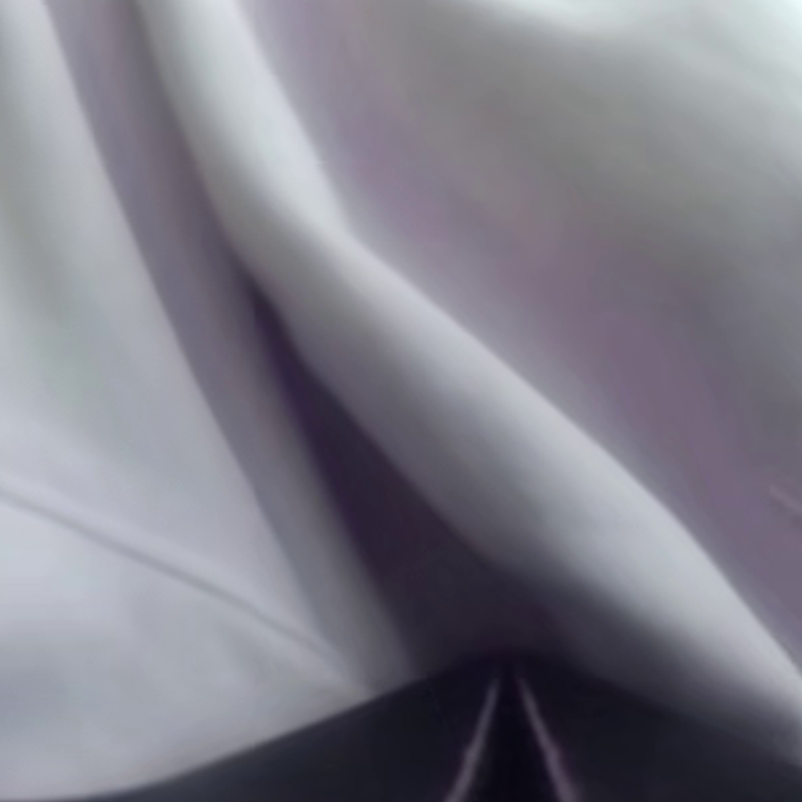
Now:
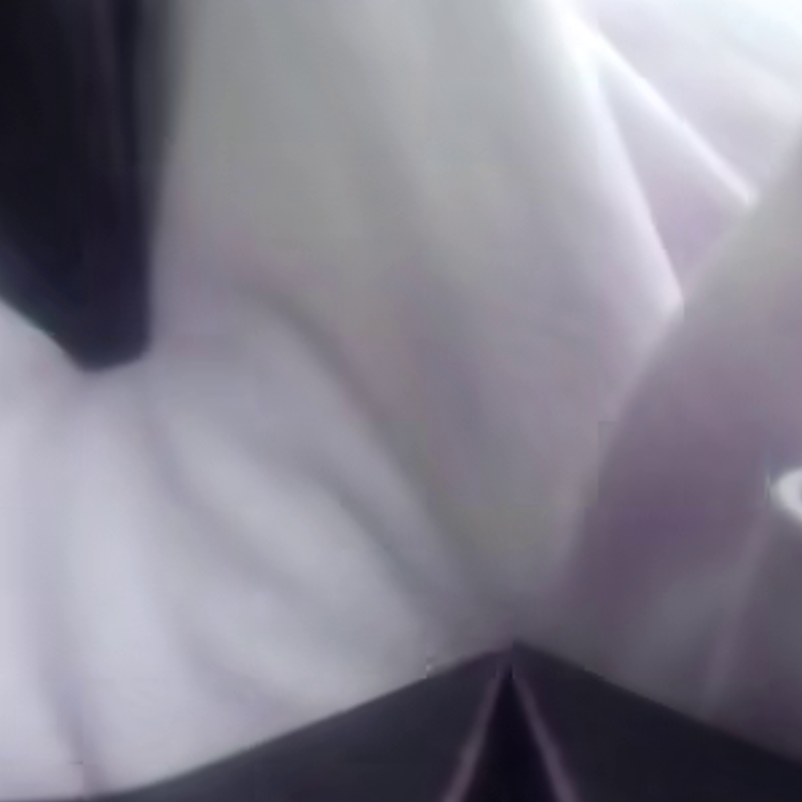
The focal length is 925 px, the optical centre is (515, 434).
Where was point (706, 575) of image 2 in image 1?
moved
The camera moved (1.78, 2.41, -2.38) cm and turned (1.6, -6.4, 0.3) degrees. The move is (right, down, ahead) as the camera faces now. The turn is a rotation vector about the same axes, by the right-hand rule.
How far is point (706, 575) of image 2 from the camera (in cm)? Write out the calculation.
In image 1: it moved, so can't triangulate
Estimated depth ≈ 11.0 cm
